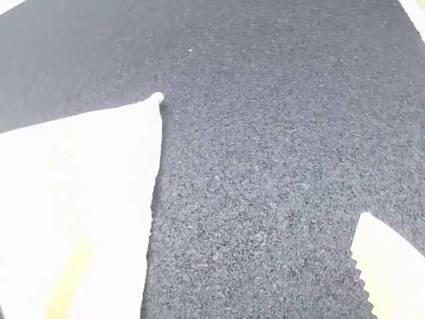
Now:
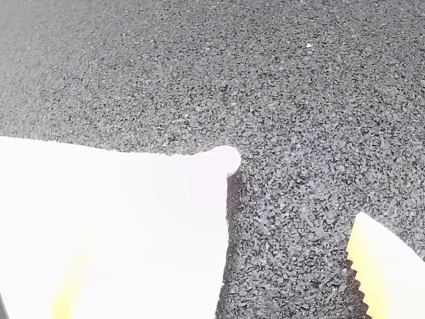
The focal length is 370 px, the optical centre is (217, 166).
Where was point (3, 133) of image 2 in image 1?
[47, 121]
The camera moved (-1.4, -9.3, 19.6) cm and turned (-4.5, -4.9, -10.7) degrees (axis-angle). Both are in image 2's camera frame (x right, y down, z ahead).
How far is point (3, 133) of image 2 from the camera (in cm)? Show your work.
In image 1: (47, 121)
Lens distortion: too large to triangulate
Estimated depth ≈ 18.7 cm
